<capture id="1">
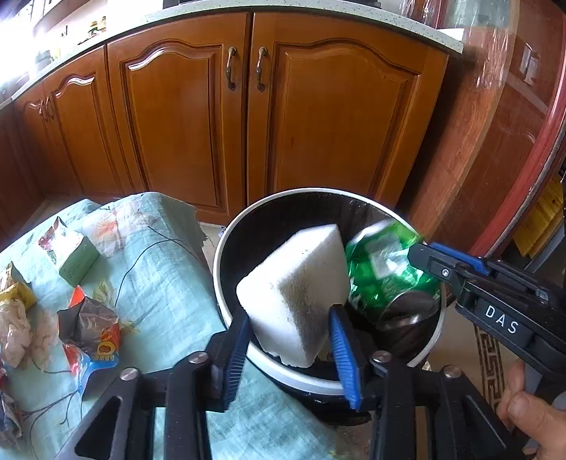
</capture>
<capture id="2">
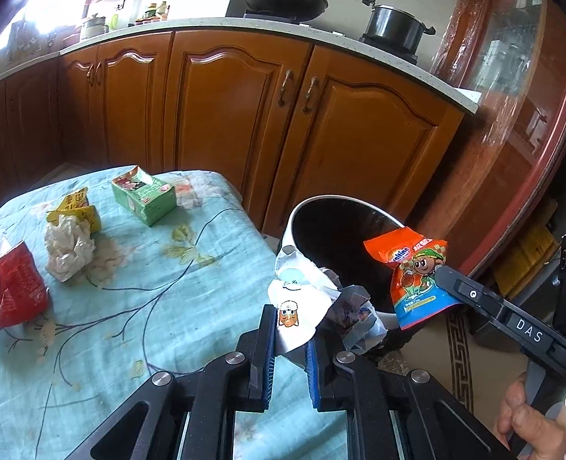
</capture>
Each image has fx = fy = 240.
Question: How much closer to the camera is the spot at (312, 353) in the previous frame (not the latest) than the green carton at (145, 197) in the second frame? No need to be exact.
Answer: 6 inches

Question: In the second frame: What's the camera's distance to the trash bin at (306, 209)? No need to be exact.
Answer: 13 inches

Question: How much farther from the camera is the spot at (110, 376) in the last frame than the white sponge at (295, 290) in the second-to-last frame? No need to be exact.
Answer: 1 inch

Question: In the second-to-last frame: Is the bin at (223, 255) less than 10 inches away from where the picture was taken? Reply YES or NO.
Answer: YES

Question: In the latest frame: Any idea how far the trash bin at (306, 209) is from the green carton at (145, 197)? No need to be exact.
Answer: 8 inches

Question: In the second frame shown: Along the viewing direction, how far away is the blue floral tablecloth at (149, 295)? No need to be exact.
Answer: 8 inches

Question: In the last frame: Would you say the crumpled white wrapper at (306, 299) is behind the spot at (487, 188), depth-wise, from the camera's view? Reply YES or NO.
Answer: NO

